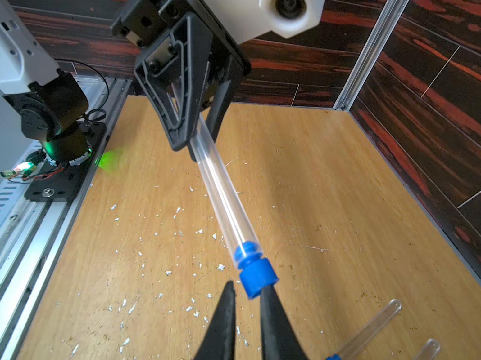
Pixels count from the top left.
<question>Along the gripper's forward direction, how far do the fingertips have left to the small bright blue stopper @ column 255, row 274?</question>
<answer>0.3 inches.</answer>
